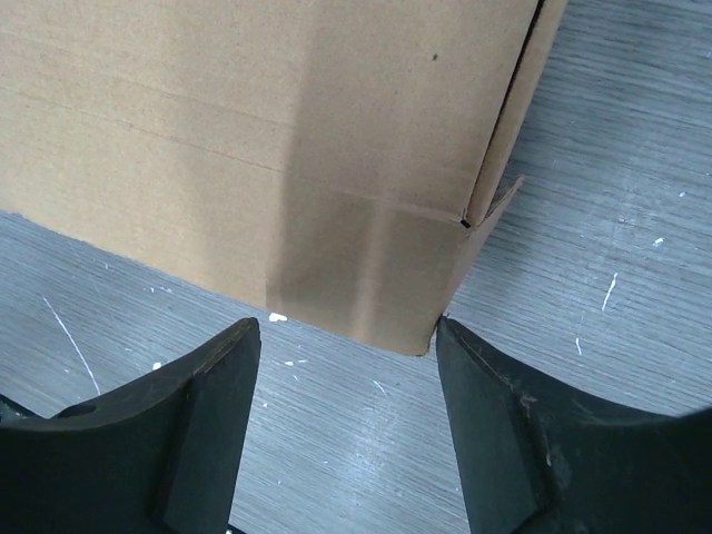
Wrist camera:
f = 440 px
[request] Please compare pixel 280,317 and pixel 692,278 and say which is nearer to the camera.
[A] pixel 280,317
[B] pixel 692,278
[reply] [B] pixel 692,278
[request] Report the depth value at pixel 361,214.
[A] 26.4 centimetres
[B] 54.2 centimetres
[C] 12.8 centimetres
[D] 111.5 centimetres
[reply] [C] 12.8 centimetres
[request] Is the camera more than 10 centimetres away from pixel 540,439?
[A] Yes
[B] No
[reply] [B] No
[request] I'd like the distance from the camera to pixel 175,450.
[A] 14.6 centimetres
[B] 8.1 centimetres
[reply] [B] 8.1 centimetres
